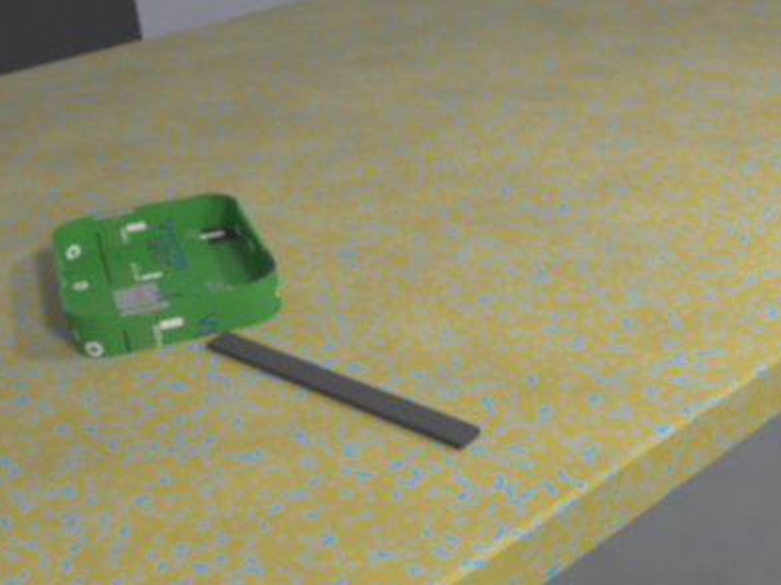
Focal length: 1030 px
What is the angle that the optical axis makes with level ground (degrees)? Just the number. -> 27
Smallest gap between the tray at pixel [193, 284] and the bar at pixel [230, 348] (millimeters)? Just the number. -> 5
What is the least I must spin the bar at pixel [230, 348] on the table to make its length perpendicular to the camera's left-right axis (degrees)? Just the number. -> 49
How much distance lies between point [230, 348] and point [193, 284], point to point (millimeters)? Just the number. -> 69
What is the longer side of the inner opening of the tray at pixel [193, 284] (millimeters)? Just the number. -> 111
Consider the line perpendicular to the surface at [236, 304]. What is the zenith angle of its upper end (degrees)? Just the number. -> 90
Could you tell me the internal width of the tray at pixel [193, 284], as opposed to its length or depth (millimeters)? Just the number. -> 88
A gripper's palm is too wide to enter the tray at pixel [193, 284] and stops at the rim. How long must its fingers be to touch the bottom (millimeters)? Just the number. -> 18
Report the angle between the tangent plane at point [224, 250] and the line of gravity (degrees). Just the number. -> 90
